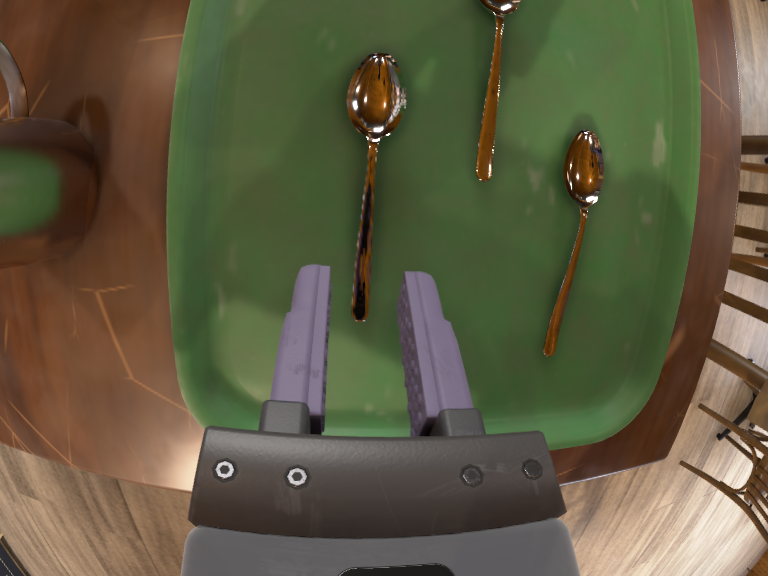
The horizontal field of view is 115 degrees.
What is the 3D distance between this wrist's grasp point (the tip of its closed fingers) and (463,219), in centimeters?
9.2

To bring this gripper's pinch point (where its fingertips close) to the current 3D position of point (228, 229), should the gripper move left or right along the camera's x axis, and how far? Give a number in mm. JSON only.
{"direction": "left", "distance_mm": 74}

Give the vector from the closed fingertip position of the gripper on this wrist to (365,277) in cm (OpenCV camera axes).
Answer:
(-0.3, -0.5, 6.7)

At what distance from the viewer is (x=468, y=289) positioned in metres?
0.210

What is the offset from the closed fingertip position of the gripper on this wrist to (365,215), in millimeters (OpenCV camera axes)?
(-3, -35, 53)

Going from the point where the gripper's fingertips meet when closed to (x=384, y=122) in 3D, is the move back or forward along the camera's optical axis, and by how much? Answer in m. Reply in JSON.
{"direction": "forward", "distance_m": 0.047}

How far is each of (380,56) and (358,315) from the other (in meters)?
0.134

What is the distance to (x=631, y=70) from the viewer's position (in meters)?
0.186

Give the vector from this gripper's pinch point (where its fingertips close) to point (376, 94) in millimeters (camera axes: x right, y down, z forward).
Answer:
(3, -97, 45)

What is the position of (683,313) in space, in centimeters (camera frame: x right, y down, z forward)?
(24.1, 2.0, 24.2)

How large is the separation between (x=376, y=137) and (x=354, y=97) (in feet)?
0.080

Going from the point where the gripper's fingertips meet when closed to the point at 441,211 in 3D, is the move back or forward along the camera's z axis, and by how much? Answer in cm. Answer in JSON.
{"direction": "forward", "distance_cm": 6.7}

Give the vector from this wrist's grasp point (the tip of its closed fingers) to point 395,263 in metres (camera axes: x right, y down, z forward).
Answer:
(0.012, -0.013, 0.071)

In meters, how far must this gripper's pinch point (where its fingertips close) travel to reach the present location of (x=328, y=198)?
0.077

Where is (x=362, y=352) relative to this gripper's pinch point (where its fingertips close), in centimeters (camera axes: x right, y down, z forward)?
(-0.6, 3.6, 8.2)

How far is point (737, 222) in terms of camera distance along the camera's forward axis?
1.081 m

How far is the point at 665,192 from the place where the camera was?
208 millimetres

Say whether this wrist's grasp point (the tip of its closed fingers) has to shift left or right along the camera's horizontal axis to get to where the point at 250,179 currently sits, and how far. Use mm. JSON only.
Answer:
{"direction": "left", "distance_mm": 62}

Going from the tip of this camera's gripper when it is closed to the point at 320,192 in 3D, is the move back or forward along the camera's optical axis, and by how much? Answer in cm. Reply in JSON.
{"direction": "forward", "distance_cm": 5.7}
